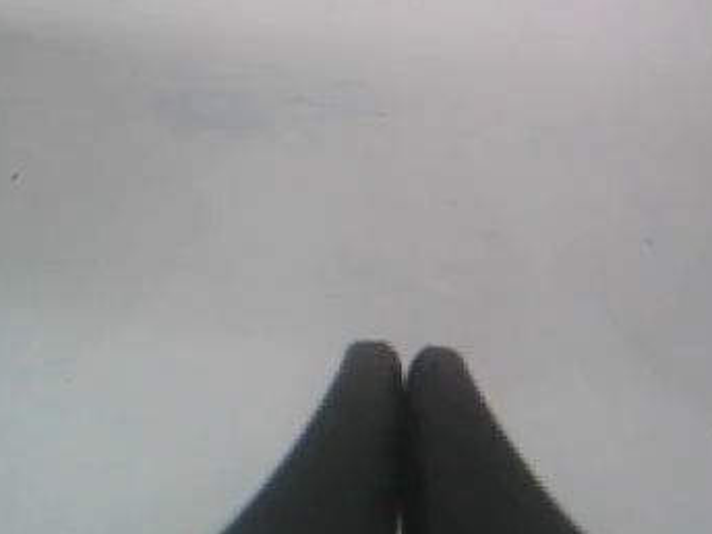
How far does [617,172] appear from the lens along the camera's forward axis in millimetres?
476

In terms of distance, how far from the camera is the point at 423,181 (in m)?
0.455

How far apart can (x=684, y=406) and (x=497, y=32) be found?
290 mm

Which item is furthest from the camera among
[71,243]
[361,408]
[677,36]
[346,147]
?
[677,36]

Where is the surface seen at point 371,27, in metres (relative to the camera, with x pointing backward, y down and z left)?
(-0.572, -0.136, -0.009)

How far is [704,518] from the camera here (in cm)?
32.6

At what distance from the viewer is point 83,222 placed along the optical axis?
412 millimetres

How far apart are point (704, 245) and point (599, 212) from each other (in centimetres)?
4.7

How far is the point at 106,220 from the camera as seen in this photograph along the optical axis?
41.5 cm

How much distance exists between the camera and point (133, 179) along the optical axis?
437 mm

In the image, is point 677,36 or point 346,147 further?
point 677,36

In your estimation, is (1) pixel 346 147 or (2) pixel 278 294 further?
(1) pixel 346 147

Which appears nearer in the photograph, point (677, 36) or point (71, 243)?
point (71, 243)

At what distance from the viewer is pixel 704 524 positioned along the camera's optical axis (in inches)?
12.76

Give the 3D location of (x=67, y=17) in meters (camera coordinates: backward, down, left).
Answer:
(-0.546, -0.134, 0.155)

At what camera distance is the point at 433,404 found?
0.340 feet

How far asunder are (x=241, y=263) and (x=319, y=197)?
0.182 feet

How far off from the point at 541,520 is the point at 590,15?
0.574 meters

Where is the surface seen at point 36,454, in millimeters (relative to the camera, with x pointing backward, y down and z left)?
(-325, 56, 96)

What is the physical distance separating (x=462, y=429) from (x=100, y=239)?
1.075 ft

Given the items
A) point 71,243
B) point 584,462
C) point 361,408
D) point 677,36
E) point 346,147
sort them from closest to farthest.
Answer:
point 361,408 < point 584,462 < point 71,243 < point 346,147 < point 677,36

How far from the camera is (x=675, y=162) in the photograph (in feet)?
1.600

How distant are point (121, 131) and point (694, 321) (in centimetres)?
26.0
